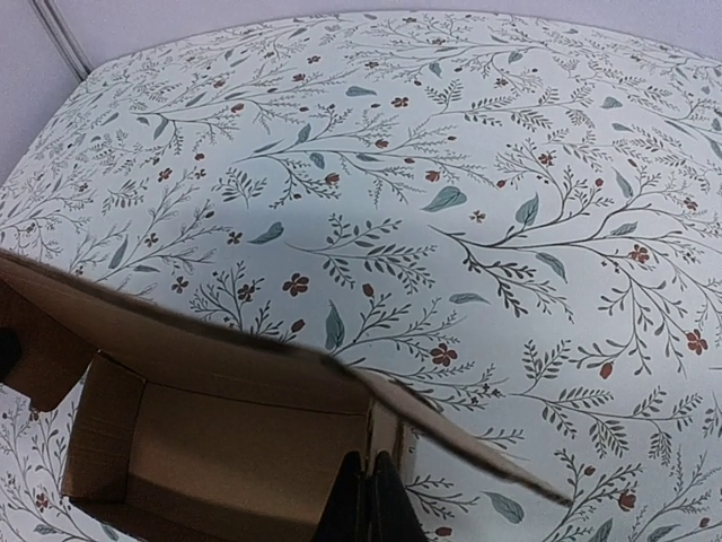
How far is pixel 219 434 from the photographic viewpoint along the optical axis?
0.665ft

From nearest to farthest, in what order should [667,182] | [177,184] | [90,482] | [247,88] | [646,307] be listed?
1. [90,482]
2. [646,307]
3. [667,182]
4. [177,184]
5. [247,88]

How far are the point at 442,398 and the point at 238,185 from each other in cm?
23.0

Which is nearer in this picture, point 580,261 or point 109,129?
point 580,261

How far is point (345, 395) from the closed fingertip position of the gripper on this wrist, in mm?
76

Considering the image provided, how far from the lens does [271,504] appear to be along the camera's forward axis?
0.185 m

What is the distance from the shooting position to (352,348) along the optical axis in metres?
0.225

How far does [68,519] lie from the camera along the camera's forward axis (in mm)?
179

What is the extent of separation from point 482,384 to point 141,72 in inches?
24.52

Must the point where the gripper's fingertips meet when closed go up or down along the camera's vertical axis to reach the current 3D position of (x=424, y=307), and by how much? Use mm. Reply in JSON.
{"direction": "up", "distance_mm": 29}

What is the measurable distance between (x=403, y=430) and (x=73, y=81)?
0.843m

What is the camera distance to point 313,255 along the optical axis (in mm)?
261

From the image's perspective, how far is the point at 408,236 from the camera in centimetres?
25.8

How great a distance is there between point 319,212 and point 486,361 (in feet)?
0.512

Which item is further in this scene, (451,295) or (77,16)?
(77,16)

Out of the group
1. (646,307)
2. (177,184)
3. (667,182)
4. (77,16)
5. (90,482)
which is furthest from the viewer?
(77,16)

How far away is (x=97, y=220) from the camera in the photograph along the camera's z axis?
320 mm

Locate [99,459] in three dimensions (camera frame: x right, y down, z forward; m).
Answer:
(-0.159, 0.115, 0.175)

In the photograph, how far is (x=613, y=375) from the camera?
0.191 m

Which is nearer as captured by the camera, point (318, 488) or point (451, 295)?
point (318, 488)

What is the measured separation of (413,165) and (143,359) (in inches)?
9.08

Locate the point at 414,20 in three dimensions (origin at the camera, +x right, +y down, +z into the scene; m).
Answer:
(0.067, -0.321, 0.426)

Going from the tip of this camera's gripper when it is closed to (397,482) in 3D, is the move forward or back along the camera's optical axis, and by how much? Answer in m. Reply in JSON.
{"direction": "back", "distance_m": 0.018}

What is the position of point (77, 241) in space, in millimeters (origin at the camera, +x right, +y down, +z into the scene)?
(-285, -28, 311)

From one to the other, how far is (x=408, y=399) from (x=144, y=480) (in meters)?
0.178

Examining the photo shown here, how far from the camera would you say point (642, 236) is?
9.16 inches

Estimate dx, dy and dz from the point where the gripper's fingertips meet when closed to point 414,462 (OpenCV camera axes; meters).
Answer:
(0.027, 0.051, 0.094)
